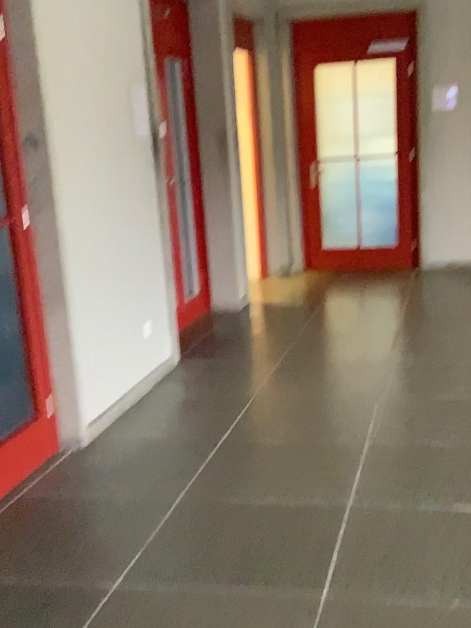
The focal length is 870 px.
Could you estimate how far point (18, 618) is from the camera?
8.85ft

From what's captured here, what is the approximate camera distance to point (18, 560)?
308cm

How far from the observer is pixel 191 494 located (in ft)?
11.6

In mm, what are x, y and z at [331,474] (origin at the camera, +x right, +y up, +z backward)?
(405, -679, -3653)

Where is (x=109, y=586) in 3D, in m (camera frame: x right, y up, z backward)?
(-0.41, -0.89, -2.86)

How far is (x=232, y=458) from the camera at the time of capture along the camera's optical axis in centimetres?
392

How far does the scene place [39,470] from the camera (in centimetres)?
391

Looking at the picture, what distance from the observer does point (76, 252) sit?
4246mm

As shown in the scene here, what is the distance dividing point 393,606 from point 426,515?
2.17 feet

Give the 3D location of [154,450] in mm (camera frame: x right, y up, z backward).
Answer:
(-379, -640, -4118)

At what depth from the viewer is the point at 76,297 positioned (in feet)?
13.9

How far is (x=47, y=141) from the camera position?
153 inches

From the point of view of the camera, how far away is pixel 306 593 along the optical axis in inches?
106
